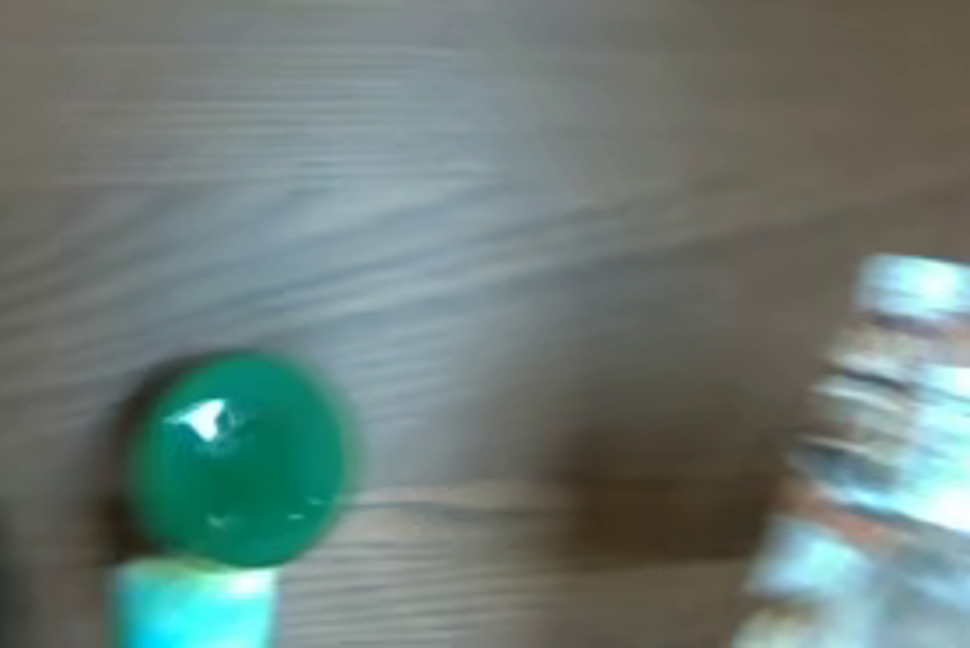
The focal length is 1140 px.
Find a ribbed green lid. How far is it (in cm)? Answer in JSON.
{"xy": [239, 460], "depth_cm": 34.6}
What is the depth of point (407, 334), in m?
0.46
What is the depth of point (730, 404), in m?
0.49
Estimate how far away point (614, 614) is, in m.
0.46
